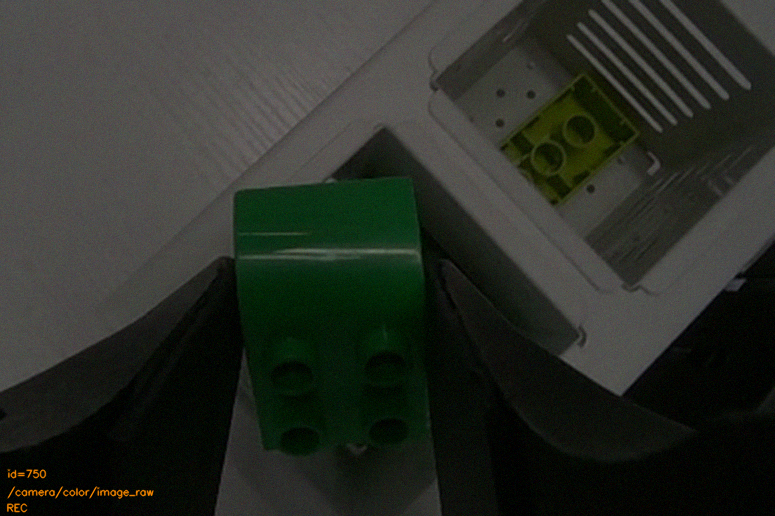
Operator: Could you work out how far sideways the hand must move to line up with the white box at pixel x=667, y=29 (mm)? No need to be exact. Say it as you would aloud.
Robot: Ninety-eight millimetres to the right.
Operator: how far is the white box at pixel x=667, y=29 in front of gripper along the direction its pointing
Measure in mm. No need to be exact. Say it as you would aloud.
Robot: One hundred ten millimetres.
